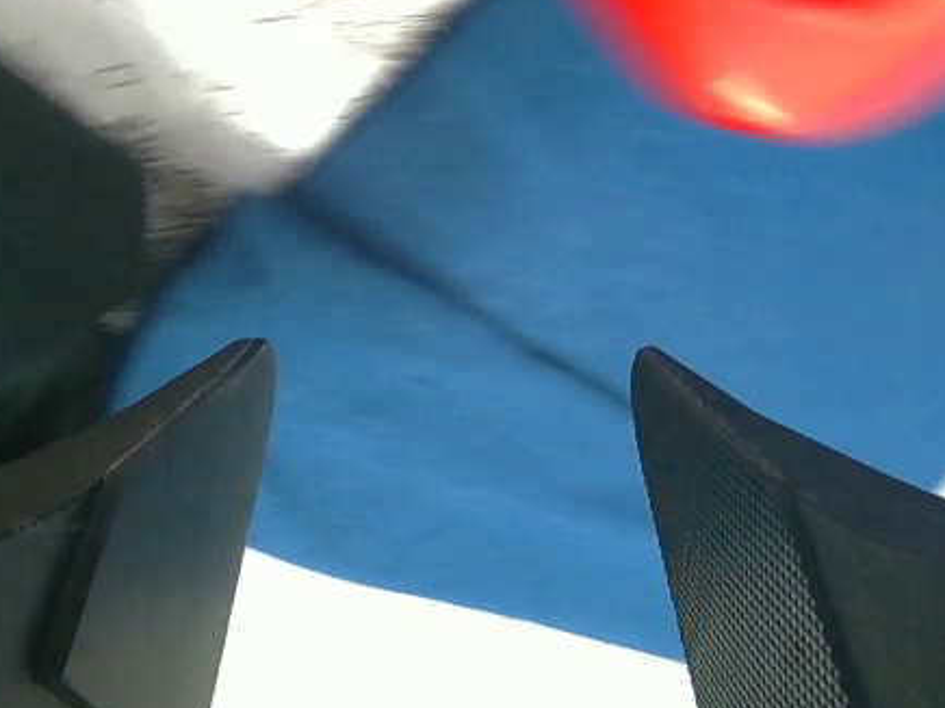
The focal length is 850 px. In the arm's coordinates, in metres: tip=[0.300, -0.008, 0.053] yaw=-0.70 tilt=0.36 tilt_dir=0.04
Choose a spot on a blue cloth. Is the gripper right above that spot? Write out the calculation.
Blue cloth: at (458, 289)
Spot straight below the gripper: (402, 247)
Gap right in the picture ≈ 0.012 m
Gap up in the picture ≈ -0.013 m
Picture right, in the arm's axes = (cos(yaw), sin(yaw)) = (cos(-0.70), sin(-0.70)) = (0.765, -0.644)
Picture up, in the arm's axes = (-sin(yaw), cos(yaw)) = (0.644, 0.765)
Move = gap right × picture right + gap up × picture up = 0.012 × (0.765, -0.644) + (-0.013) × (0.644, 0.765) = (0.001, -0.018) m
New position = tip + move = (0.300, -0.008) + (0.001, -0.018) = (0.301, -0.026) m
Distance to move = √(0.001² + (-0.018)²) = 0.018 m
Lined up (within 0.02 m)? 0.018 < 0.02, so yes
